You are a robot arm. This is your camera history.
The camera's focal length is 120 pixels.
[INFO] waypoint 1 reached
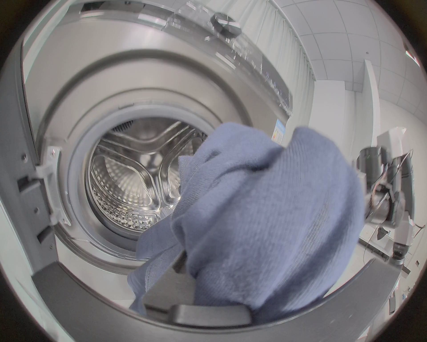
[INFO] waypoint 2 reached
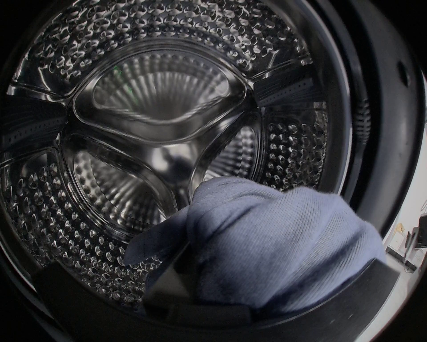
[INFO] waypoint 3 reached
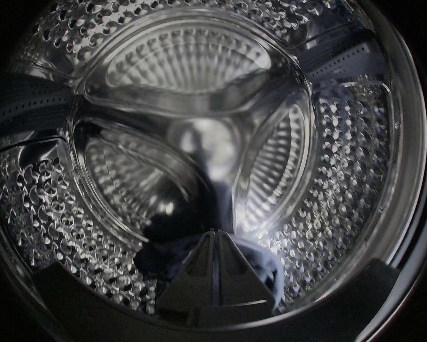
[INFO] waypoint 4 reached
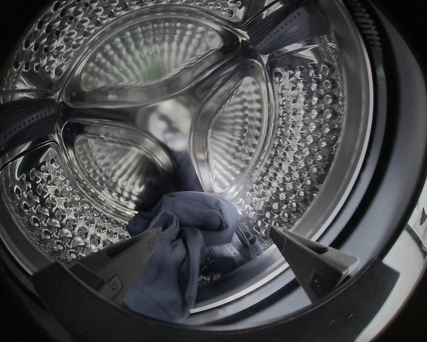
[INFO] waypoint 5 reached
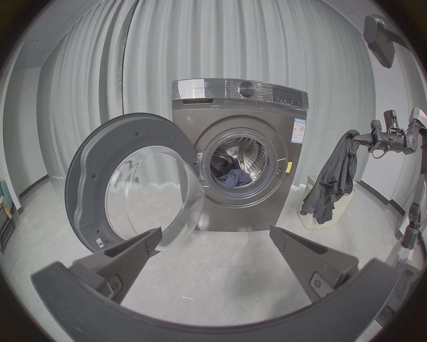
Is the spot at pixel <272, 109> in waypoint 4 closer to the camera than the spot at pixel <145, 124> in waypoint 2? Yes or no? no
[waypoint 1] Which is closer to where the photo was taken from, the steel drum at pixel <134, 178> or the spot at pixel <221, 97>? spot at pixel <221, 97>
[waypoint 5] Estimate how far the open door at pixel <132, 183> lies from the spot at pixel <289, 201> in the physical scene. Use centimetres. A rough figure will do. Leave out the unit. 124
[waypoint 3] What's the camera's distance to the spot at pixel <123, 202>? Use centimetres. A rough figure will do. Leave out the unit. 17
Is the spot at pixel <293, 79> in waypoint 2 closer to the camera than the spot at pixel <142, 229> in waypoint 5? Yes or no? yes
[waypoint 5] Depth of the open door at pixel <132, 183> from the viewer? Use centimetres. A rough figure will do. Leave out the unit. 24
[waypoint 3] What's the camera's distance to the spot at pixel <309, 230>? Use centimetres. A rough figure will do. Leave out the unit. 18
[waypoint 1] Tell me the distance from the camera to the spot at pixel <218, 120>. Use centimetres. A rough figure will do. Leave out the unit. 20
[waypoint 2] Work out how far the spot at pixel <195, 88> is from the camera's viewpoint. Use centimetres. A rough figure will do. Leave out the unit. 20
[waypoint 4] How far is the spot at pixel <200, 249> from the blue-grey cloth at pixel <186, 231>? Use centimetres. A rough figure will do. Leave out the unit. 3
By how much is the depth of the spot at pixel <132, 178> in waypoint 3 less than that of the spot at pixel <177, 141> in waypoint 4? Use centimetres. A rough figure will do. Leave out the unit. 5
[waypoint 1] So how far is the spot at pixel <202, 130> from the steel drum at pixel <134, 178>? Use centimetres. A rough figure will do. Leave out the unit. 38
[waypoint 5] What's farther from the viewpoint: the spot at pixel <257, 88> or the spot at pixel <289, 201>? spot at pixel <289, 201>
